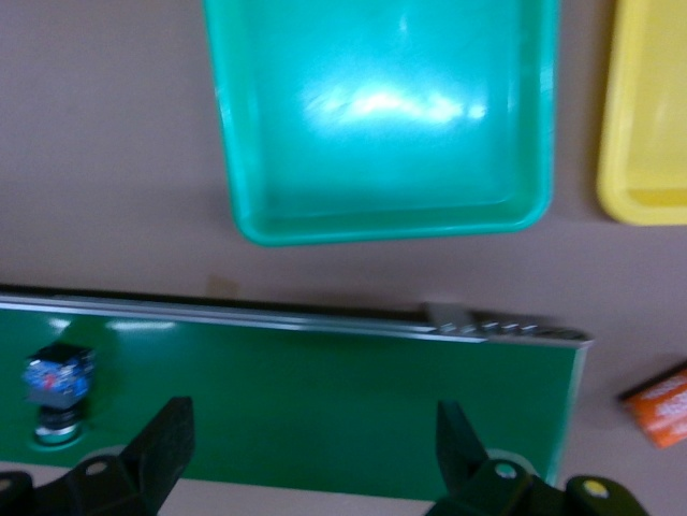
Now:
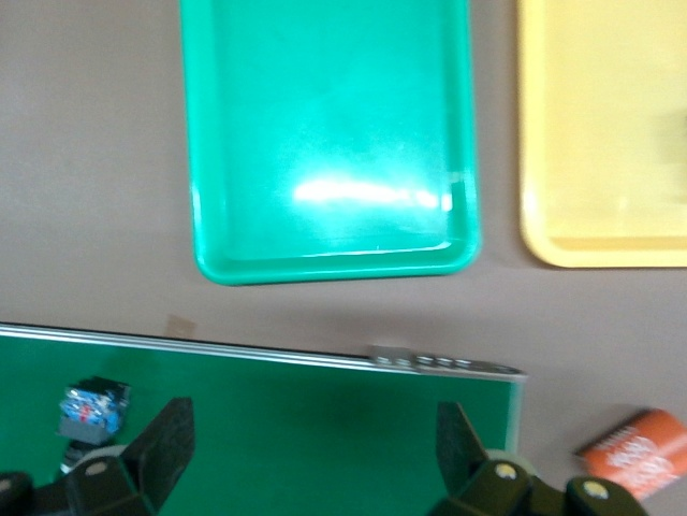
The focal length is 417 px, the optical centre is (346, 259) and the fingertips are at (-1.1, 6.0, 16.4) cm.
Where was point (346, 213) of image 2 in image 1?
[396, 164]
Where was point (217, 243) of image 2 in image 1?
[256, 201]
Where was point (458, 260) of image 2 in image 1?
[524, 219]
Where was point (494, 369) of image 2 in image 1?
[560, 334]
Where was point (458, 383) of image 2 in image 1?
[522, 349]
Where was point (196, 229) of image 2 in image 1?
[235, 188]
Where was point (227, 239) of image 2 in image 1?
[265, 195]
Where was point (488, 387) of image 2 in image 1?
[553, 353]
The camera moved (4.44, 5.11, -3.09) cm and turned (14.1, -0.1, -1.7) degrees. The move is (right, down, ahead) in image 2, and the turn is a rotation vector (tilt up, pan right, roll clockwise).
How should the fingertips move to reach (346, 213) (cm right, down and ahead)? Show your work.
Match in image 1: (396, 164)
Lens distortion: small
With the camera's turn undone = (396, 164) rotated by (-14.1, 0.1, 1.7) degrees = (397, 270)
Parallax in y = 270 - 213 = 57 px
Pixels from centre = 270 - 259 = 11 px
Depth = (focal length × move down - pixels from centre × move ahead) / parallax = (417 × 5.11 - 11 × (-3.09)) / 57 = (2130.87 - (-33.99)) / 57 = 2164.86 / 57 = 38.0 cm
Right of the camera = (x - centre x) × depth / focal length = (346 - 346) × 38.0 / 417 = 0.0 cm
Down from the camera = (y - centre y) × depth / focal length = (213 - 259) × 38.0 / 417 = -4.2 cm
From the fingertips = (right, down, depth) - fingertips = (0.0, -4.2, 38.0) - (-1.1, 6.0, 16.4) = (1.1, -10.2, 21.6) cm
Would the fingertips close on that exact spot? no
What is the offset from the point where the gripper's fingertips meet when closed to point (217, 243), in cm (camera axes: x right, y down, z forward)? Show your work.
Match in image 1: (256, 201)
Lens distortion: small
With the camera's turn undone = (256, 201) rotated by (-14.1, 0.1, 1.7) degrees = (257, 302)
Parallax in y = 302 - 243 = 59 px
Pixels from centre = 302 - 259 = 43 px
Depth = (focal length × move down - pixels from centre × move ahead) / parallax = (417 × 5.11 - 43 × (-3.09)) / 59 = (2130.87 - (-132.87)) / 59 = 2263.74 / 59 = 38.4 cm
Right of the camera = (x - centre x) × depth / focal length = (217 - 346) × 38.4 / 417 = -11.9 cm
Down from the camera = (y - centre y) × depth / focal length = (243 - 259) × 38.4 / 417 = -1.5 cm
From the fingertips = (right, down, depth) - fingertips = (-11.9, -1.5, 38.4) - (-1.1, 6.0, 16.4) = (-10.8, -7.5, 22.0) cm
Would the fingertips close on that exact spot? no
